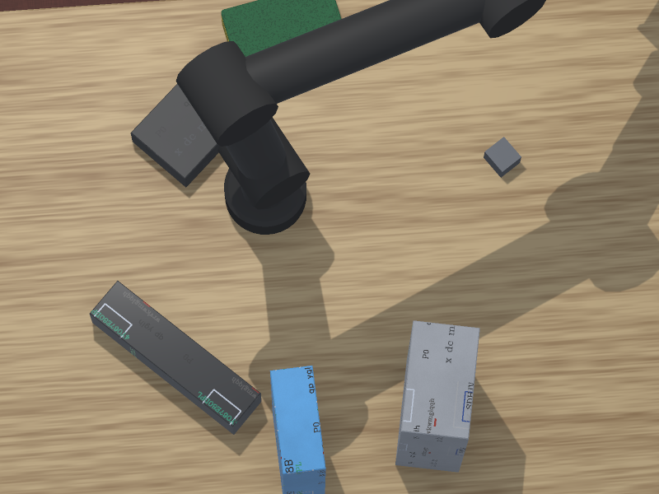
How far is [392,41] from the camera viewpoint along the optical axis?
2146 mm

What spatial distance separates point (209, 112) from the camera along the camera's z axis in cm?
210.7

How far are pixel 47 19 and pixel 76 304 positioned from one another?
28.6 centimetres

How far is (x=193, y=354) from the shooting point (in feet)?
7.84

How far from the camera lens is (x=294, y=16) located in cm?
248.3

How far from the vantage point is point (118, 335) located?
239.3 cm

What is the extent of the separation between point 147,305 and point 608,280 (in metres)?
0.43

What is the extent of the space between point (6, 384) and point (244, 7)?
423 mm

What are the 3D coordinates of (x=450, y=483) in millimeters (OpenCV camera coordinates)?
(111, 218, 2396)

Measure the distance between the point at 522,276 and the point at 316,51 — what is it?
419 millimetres

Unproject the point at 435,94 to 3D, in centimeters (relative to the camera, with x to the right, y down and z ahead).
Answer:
(10.1, -14.6, 249.8)

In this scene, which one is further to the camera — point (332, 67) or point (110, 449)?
point (110, 449)

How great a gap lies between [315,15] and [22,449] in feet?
1.62

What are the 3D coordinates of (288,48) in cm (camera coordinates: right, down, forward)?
(-3.3, -16.2, 212.7)

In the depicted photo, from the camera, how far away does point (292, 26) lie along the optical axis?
2.48 m

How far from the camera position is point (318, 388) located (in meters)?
2.42

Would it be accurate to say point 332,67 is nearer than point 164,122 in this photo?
Yes

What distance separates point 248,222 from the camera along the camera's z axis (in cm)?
242.9

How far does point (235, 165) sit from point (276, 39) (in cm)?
18.2

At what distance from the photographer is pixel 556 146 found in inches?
97.82

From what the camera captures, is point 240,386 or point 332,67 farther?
point 240,386
